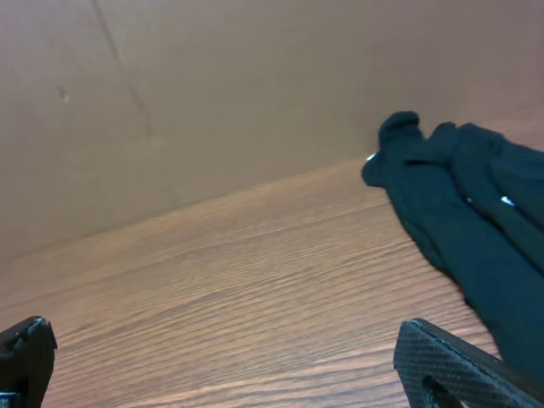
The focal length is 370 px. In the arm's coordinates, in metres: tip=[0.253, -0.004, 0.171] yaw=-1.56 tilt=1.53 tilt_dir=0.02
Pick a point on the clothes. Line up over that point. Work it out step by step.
Clothes: at (500, 227)
Going straight down, the gripper lands: below the image
Gap right in the image ≈ 0.207 m
Gap up in the image ≈ 0.215 m
Image right, in the arm's axes = (cos(yaw), sin(yaw)) = (cos(-1.56), sin(-1.56)) = (0.011, -1.000)
Image up, in the arm's axes = (-sin(yaw), cos(yaw)) = (1.000, 0.011)
Move = gap right * image right + gap up * image up = 0.207 * (0.011, -1.000) + 0.215 * (1.000, 0.011) = (0.217, -0.205) m
Target = tip + move = (0.253, -0.004) + (0.217, -0.205) = (0.470, -0.209) m
Length of the move = sqrt(0.217^2 + (-0.205)^2) = 0.299 m
Lined up to begin with (within 0.02 m)? 0.299 >= 0.02, so no
